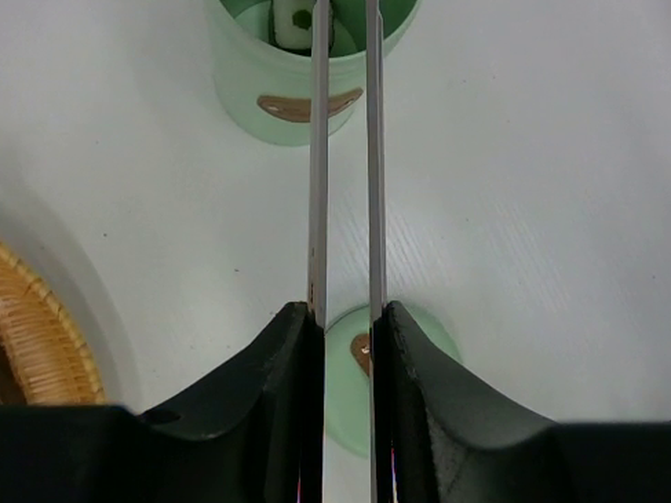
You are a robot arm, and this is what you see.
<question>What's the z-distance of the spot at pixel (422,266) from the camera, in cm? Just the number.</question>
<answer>38.9</answer>
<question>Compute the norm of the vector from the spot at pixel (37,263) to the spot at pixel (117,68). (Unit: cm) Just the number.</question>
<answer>14.0</answer>
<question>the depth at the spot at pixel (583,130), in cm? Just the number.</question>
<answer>41.3</answer>
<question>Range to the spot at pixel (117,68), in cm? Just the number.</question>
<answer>36.0</answer>
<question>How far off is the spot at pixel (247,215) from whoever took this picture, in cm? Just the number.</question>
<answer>37.1</answer>
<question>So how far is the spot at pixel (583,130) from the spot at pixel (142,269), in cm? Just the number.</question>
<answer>34.2</answer>
